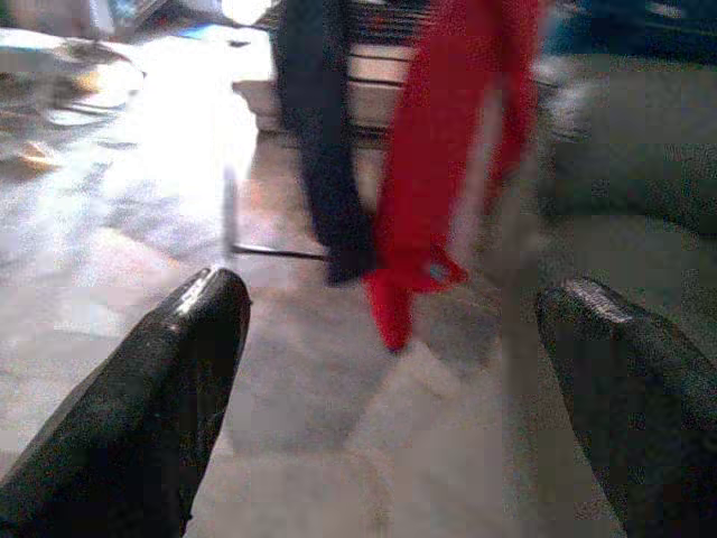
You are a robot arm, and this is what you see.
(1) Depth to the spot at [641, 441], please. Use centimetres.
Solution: 6.9 centimetres
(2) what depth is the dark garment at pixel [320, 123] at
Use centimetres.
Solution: 38.4 centimetres
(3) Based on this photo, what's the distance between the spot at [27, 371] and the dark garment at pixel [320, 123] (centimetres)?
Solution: 84.9 centimetres
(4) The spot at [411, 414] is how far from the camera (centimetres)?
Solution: 84.8 centimetres
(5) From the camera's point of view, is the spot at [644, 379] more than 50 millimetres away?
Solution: yes
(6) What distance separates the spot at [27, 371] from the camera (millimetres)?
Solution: 877 millimetres
